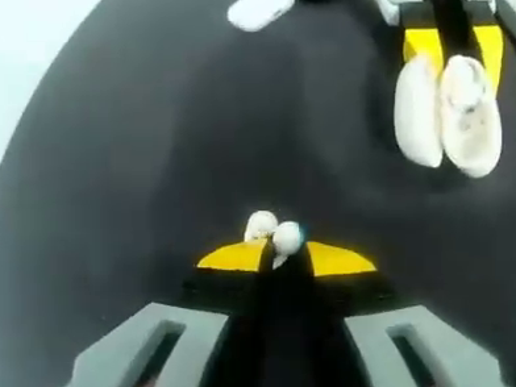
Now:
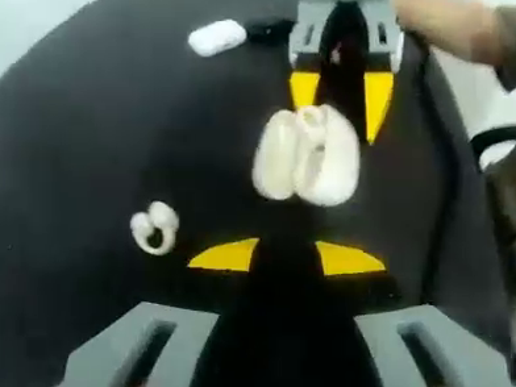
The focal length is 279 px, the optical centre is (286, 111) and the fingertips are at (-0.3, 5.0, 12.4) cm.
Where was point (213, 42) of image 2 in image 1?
[259, 13]
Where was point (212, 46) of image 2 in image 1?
[259, 18]
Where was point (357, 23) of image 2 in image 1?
out of view
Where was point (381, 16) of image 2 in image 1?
out of view
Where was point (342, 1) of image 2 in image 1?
out of view
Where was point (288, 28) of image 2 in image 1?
out of view
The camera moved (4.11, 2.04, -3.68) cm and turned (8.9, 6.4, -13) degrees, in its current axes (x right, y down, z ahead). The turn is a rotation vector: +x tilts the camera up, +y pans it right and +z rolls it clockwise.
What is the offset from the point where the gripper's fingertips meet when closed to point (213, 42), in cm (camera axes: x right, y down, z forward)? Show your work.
Same point in image 1: (259, 13)
Lens distortion: too large to triangulate
Depth ≈ 27.2 cm
Right of the camera ≈ -7.4 cm
Down from the camera ≈ -7.0 cm
From the fingertips = (right, down, depth) − fingertips = (-7.4, -7.0, 27.2) − (-0.3, 5.0, 12.4) = (-7.1, -12.0, 14.8) cm
Between the fingers? no
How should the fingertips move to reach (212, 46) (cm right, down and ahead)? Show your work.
Same point in image 1: (259, 18)
Lens distortion: too large to triangulate
Depth ≈ 27.2 cm
Right of the camera ≈ -7.5 cm
Down from the camera ≈ -6.6 cm
From the fingertips = (right, down, depth) − fingertips = (-7.5, -6.6, 27.2) − (-0.3, 5.0, 12.4) = (-7.2, -11.6, 14.8) cm
Between the fingers? no
